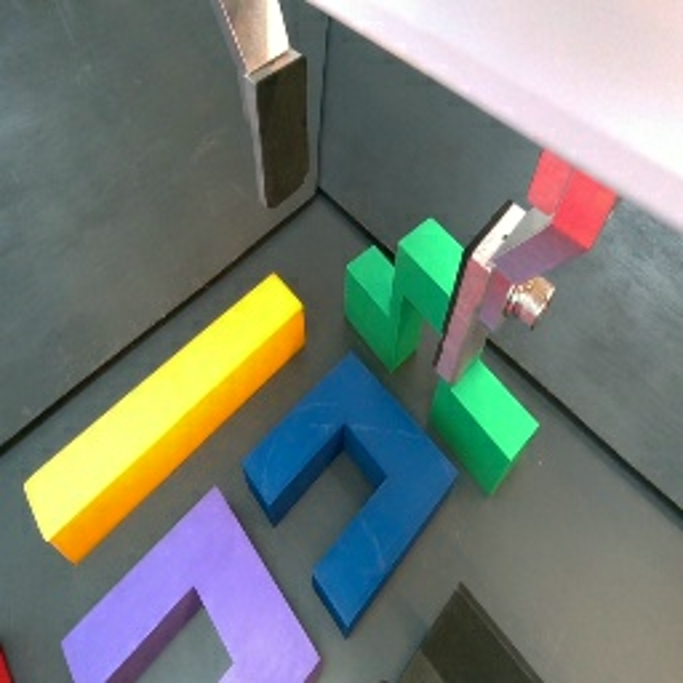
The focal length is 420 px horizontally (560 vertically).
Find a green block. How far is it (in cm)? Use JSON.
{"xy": [481, 420], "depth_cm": 26.8}
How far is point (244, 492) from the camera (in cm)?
29.2
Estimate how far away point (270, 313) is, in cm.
31.8
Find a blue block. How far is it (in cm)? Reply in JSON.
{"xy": [350, 412], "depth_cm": 28.7}
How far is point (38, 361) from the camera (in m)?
0.31
